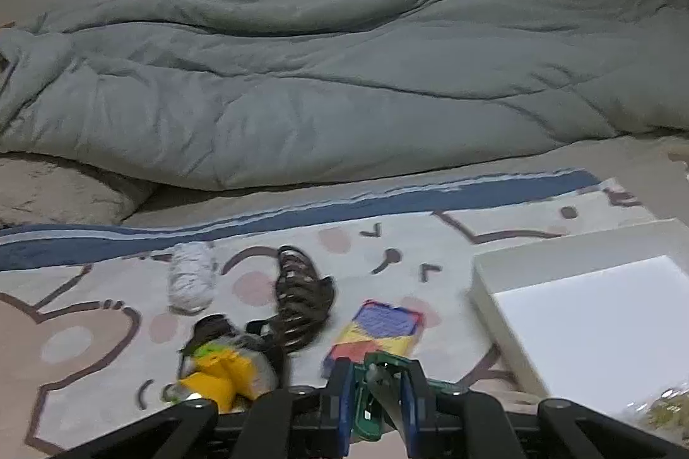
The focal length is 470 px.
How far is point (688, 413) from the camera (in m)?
0.293
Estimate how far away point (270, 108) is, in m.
0.672
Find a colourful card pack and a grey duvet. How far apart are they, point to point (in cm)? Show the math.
Colourful card pack: pixel (380, 330), depth ≈ 41.2 cm
Grey duvet: pixel (348, 84), depth ≈ 71.2 cm
Gap across the image ≈ 34.4 cm
Depth gap = 71.2 - 41.2 = 30.0 cm
Distance = √(gap across the image² + depth gap²) = √(34.4² + 30.0²) = 45.6 cm
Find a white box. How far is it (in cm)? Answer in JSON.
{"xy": [600, 330], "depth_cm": 41.1}
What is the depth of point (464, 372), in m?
0.390
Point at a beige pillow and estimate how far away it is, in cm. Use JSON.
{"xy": [1, 191], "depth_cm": 48.2}
